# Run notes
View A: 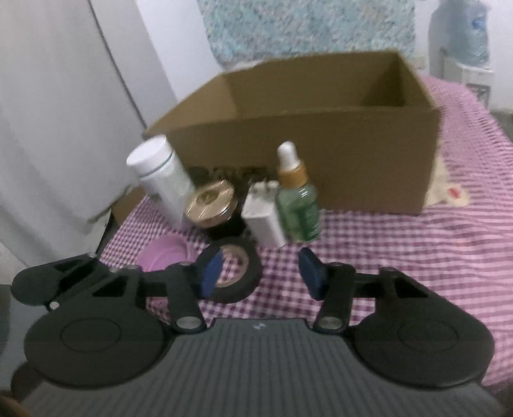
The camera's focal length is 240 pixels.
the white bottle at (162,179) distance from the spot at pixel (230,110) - 24.4 cm
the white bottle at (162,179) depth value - 25.3 cm
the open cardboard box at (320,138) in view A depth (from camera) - 19.6 cm
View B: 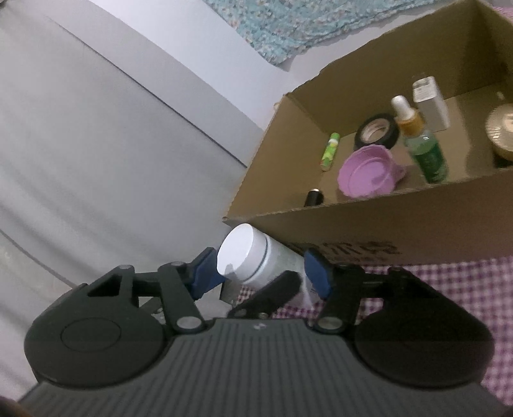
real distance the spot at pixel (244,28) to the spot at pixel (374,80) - 124.3 cm
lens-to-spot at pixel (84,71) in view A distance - 76.4 cm
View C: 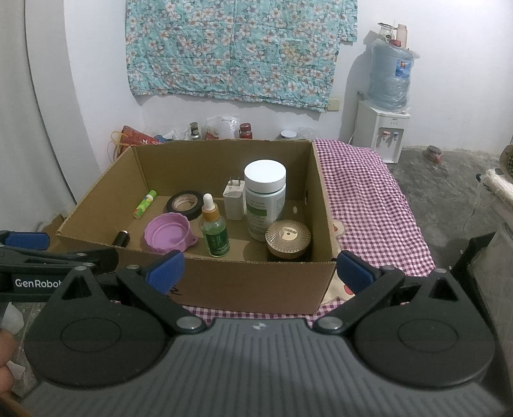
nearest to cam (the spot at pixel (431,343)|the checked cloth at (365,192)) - The spot at pixel (431,343)
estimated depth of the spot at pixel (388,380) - 3.5 cm
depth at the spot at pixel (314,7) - 98.1 cm
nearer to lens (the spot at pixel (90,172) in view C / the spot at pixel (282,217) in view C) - The spot at pixel (282,217) in view C
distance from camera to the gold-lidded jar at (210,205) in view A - 24.7 cm
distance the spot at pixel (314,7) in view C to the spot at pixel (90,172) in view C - 145.2 cm
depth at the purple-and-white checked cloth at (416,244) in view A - 22.2 cm
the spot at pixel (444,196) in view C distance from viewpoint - 113.8 cm
